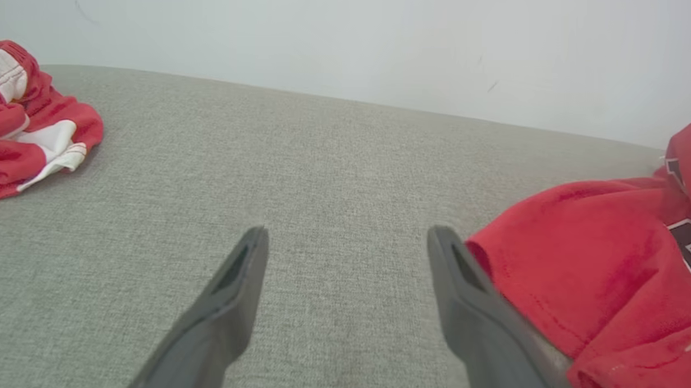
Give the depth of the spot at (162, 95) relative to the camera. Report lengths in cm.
37.5 cm
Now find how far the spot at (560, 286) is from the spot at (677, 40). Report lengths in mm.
608 mm
